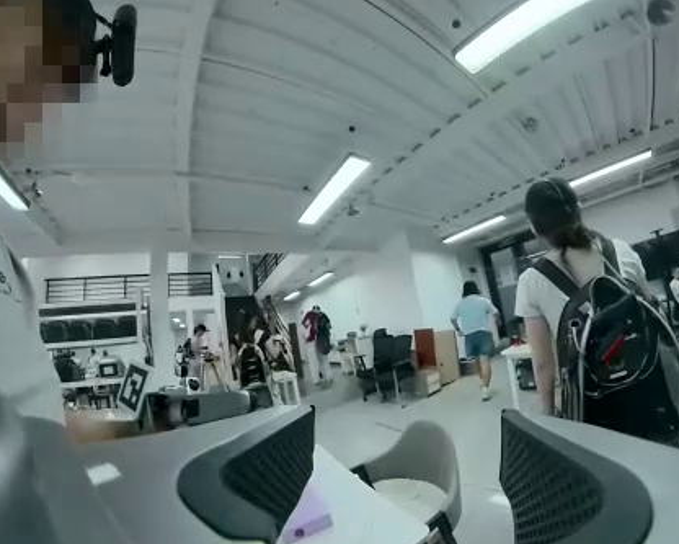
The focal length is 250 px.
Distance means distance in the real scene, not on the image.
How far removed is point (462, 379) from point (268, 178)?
4.023 m

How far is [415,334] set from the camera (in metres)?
3.889

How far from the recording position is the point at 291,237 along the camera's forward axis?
13.938 feet

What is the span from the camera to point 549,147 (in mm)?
2132

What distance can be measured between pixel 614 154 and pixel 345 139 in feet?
11.448

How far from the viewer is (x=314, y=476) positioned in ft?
2.251

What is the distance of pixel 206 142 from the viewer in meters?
2.008

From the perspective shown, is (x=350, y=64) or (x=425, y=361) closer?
(x=350, y=64)

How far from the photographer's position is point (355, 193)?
3.166 meters

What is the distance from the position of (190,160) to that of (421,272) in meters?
3.659

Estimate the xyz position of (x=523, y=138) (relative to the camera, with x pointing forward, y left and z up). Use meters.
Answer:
(2.050, -1.913, 1.544)

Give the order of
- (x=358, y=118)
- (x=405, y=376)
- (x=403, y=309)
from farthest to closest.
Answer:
(x=403, y=309)
(x=405, y=376)
(x=358, y=118)

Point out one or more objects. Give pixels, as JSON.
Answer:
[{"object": "folder", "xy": [307, 517]}]

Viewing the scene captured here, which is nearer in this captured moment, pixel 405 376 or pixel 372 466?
pixel 372 466

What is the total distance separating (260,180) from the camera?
2670 millimetres

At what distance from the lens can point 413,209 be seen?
378.4cm

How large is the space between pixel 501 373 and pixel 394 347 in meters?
1.879

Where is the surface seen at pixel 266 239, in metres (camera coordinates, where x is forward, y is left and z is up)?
(4.065, 1.179, 0.527)
